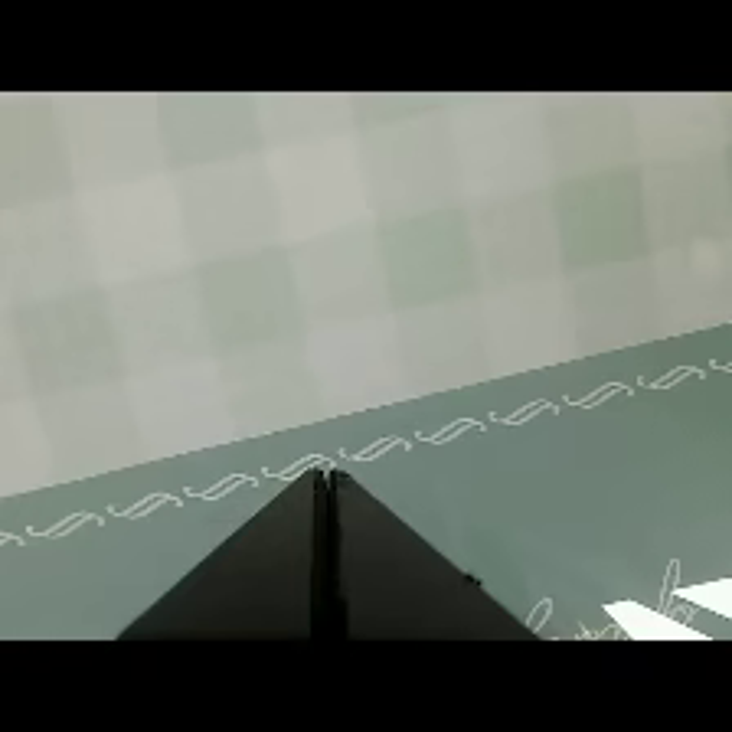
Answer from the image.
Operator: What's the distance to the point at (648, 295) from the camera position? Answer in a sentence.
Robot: From the viewpoint of this photo, the point at (648, 295) is 35.1 centimetres away.
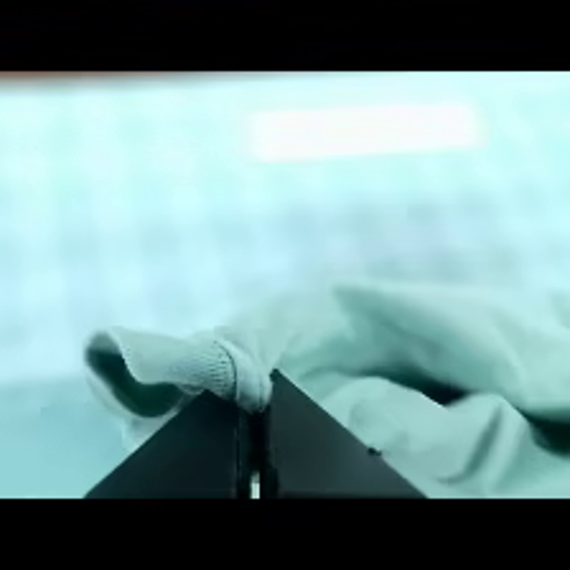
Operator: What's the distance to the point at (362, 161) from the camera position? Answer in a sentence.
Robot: From the viewpoint of this photo, the point at (362, 161) is 73.7 centimetres away.
